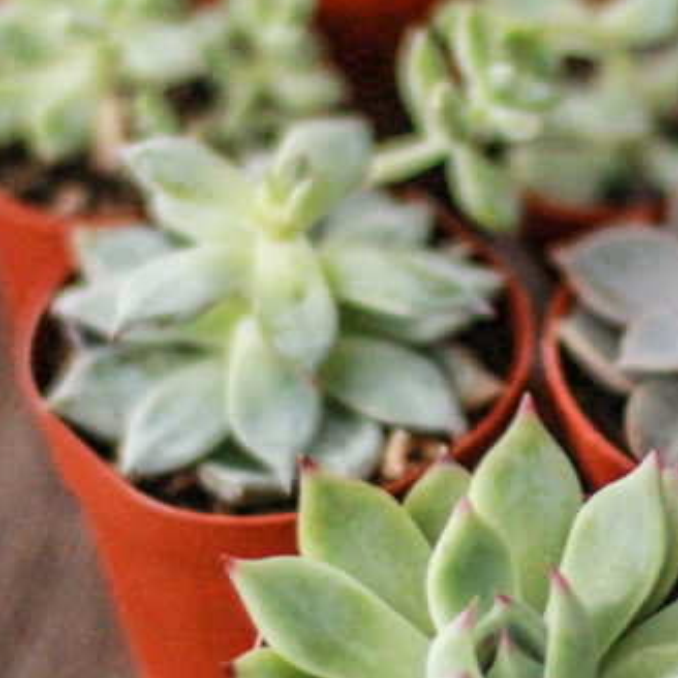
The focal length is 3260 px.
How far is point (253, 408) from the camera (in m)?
0.41
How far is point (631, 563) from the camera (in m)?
0.38
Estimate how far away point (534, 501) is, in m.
0.39
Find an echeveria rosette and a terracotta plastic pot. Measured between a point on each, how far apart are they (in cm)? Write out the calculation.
Echeveria rosette: pixel (495, 650), depth ≈ 37.6 cm
Terracotta plastic pot: pixel (197, 555), depth ≈ 41.3 cm
Difference across the image ≈ 4.0 cm
Depth difference = 41.3 - 37.6 = 3.7 cm
Distance = √(difference across the image² + depth difference²) = √(4.0² + 3.7²) = 5.4 cm
